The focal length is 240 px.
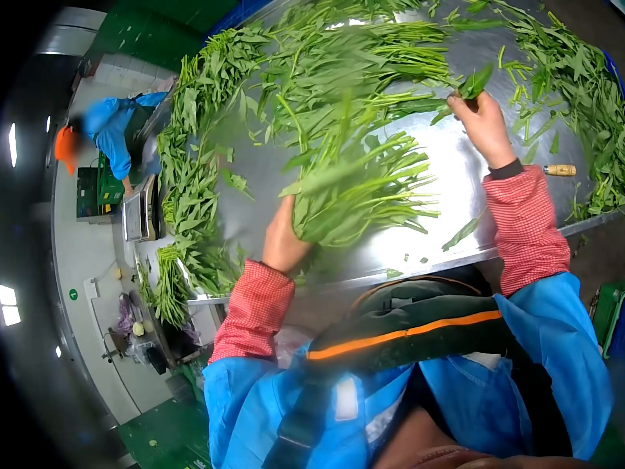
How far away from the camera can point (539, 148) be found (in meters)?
0.320

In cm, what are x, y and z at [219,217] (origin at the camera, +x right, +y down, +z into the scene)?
(-34.1, -5.9, 83.5)

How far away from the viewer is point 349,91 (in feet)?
1.668

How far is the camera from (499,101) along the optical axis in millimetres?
355

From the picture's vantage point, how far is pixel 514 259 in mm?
242

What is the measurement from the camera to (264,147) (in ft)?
2.254

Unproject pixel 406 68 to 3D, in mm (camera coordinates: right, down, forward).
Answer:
(193, -379, 419)

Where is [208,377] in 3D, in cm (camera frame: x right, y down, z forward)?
(-18.4, 23.3, 32.2)

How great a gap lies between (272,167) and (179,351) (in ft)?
6.288

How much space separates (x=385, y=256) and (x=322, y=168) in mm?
289

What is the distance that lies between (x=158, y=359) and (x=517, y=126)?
2347mm

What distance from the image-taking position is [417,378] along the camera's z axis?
17.7 centimetres

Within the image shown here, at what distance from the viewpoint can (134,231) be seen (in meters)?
1.083

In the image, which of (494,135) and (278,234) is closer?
(494,135)

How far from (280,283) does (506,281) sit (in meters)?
0.358

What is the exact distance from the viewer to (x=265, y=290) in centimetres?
37.7

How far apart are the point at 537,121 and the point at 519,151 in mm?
97

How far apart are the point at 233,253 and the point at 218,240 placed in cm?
9.9

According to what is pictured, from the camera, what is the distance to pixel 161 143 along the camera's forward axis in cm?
95.8
